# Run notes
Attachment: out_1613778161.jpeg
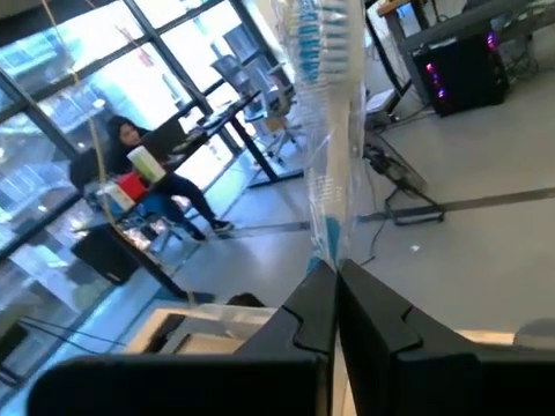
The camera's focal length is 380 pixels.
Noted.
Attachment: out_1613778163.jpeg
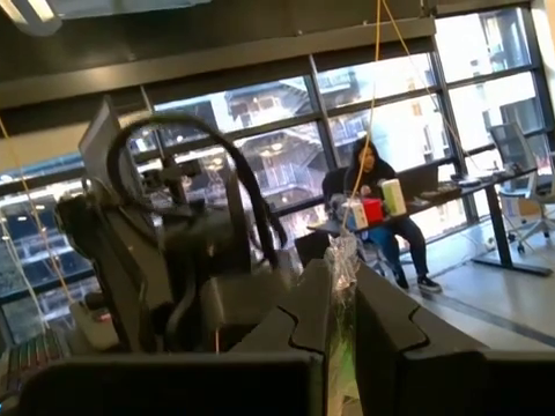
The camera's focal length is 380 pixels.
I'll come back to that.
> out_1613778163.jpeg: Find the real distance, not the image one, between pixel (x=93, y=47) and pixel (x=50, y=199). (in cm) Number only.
129
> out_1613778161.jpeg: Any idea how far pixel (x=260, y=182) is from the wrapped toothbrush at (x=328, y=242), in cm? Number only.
358
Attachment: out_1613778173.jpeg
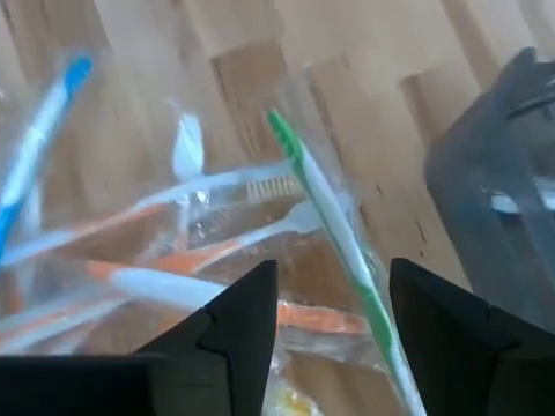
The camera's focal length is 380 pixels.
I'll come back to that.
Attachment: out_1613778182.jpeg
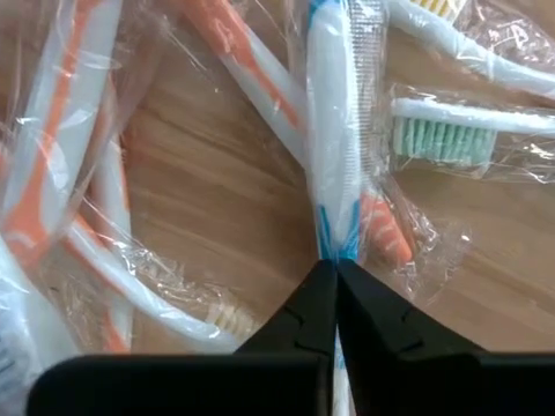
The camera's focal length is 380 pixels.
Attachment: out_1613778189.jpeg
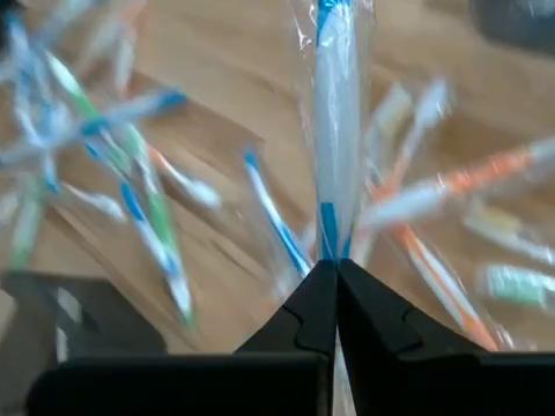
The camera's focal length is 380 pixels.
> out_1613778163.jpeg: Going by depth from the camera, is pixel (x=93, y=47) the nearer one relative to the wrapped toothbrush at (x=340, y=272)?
No
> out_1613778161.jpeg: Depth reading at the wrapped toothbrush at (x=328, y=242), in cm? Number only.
10
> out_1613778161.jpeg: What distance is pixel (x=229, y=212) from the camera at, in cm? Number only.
360
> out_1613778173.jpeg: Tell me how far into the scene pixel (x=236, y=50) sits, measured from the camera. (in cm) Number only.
20
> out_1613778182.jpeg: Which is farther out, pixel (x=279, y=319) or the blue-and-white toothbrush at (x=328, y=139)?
blue-and-white toothbrush at (x=328, y=139)
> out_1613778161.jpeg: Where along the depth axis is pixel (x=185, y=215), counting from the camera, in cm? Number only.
335
